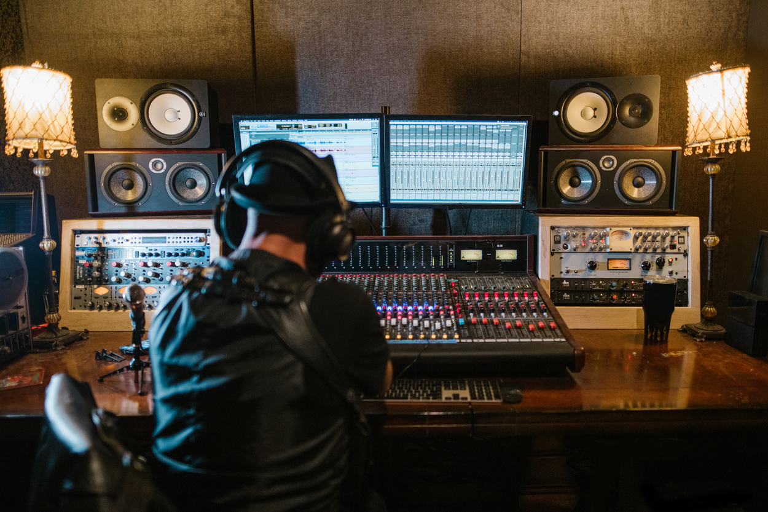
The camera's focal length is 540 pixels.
Q1. Verify: the surface at (518, 17) has smaller depth from the camera than the table lamp near (715, 134).
A1. no

Q2. What distance is the computer keyboard near (445, 391) from the camera at? Answer in a sentence.
A2. The depth is 4.3 feet.

Q3. Tell me whether the microphone stand near (136, 338) is closer to the camera than the surface at (590, 238).
A3. yes

